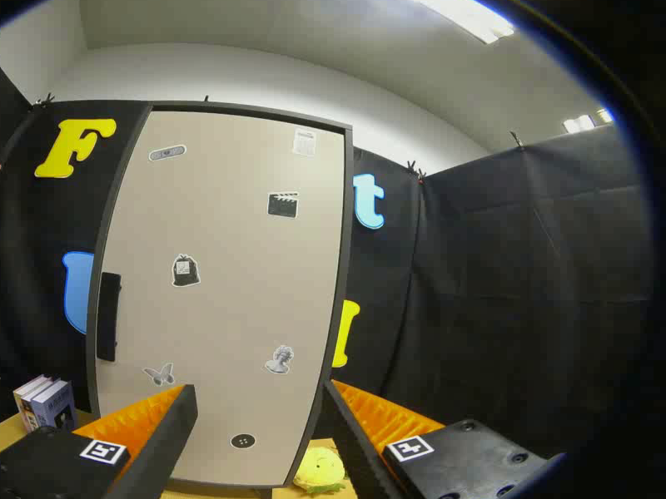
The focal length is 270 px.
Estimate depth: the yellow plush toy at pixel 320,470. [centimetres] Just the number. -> 44.4
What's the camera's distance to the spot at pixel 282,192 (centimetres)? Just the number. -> 39.4
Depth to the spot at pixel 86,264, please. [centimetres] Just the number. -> 53.2
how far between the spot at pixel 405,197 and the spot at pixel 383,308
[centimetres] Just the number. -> 54.4
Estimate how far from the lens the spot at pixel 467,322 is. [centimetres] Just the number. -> 77.7
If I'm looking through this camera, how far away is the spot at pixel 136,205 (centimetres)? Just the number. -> 31.5
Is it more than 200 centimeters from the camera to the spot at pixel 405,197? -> no
